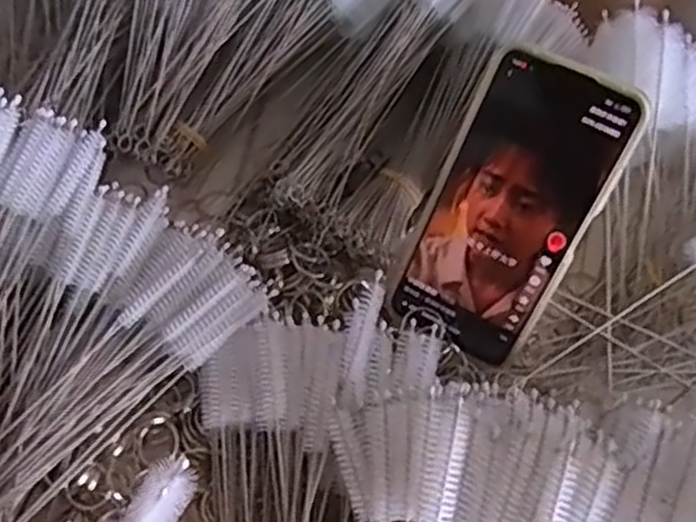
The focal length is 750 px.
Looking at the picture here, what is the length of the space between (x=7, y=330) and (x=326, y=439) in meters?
0.183

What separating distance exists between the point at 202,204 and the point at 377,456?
0.228m

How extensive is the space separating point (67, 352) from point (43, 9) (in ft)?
0.838

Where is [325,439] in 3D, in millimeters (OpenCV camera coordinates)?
(-11, 86, 358)

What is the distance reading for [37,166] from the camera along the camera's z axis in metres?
0.393

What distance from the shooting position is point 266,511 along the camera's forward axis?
372mm

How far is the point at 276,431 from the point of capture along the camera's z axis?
1.217 feet

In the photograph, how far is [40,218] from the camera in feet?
1.296

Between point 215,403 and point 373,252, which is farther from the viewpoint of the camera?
point 373,252

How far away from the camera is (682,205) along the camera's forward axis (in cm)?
44.7

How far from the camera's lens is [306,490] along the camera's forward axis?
35.7 centimetres

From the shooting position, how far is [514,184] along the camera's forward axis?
386 mm

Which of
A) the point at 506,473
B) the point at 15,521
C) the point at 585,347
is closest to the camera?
the point at 506,473

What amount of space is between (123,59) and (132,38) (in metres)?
0.018

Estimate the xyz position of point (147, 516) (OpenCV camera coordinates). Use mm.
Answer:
(-64, 82, 235)

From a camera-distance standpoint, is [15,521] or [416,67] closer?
[15,521]

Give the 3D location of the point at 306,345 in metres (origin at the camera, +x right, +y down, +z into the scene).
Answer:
(-0.021, 0.043, 0.381)

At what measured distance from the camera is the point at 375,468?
0.333 metres

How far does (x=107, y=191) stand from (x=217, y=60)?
12.2cm

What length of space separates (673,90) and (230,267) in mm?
270

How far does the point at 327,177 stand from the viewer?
0.451 m

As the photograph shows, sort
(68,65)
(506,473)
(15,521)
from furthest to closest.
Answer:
(68,65) → (15,521) → (506,473)
